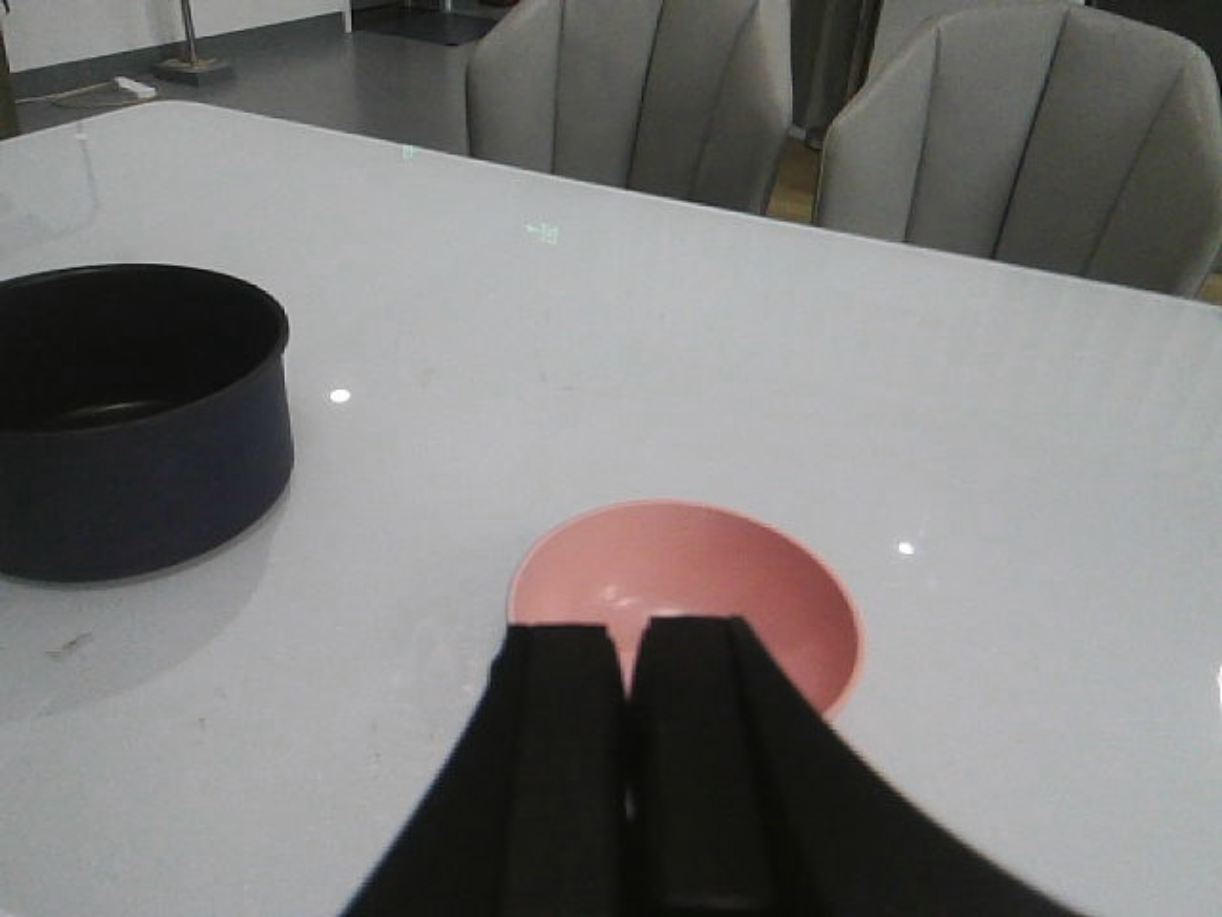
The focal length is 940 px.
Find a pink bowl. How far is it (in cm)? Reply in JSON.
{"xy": [621, 564], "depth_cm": 40.7}
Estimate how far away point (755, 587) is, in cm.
40.0
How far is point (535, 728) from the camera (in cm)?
8.6
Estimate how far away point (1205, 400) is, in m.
0.65
